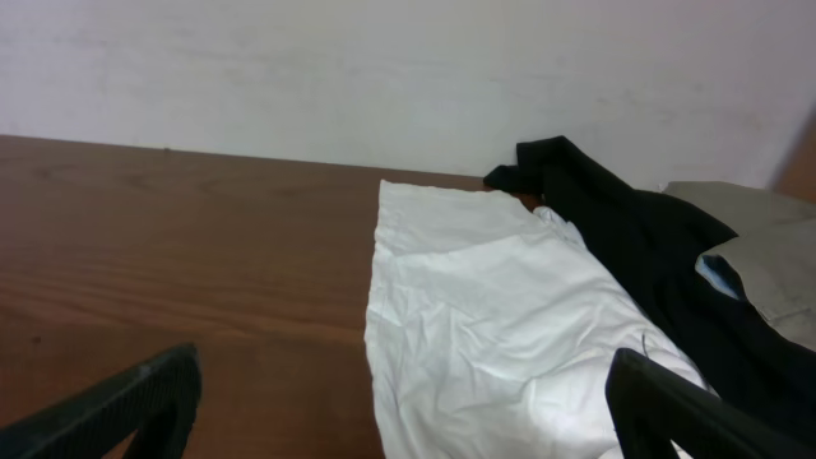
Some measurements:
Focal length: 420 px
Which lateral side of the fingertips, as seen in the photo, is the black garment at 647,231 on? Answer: Right
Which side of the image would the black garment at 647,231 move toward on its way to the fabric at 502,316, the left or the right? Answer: Left
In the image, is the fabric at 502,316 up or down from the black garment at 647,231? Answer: Down
